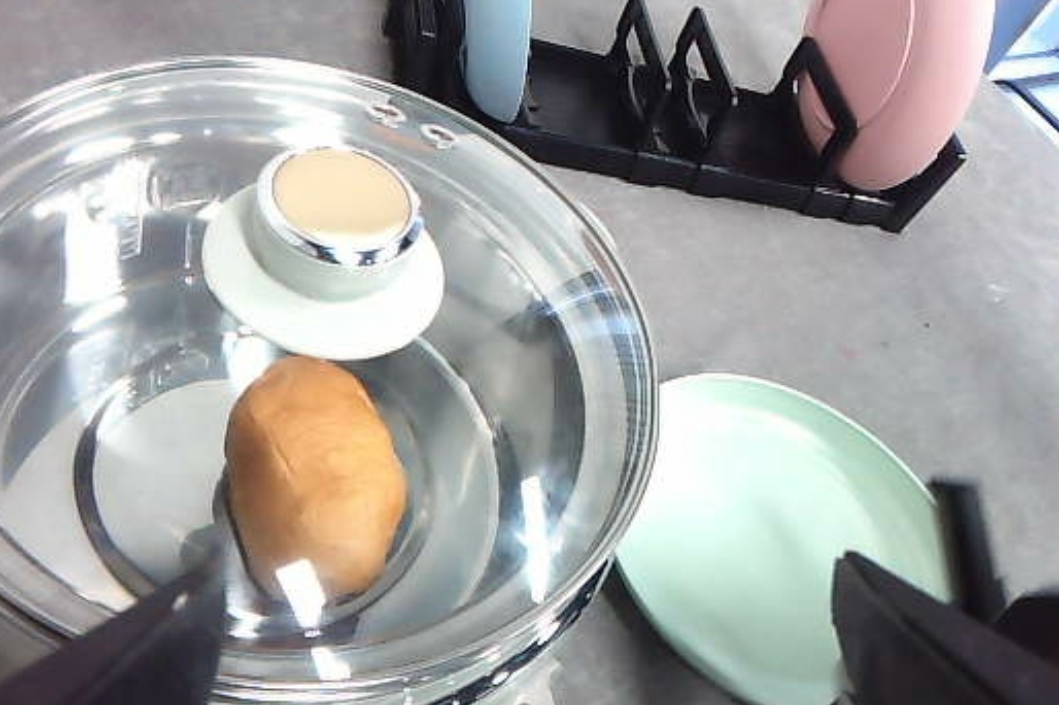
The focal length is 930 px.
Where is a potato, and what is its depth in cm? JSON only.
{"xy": [318, 481], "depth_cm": 31.7}
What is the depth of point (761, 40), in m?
0.862
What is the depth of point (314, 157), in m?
0.271
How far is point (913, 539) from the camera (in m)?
0.541
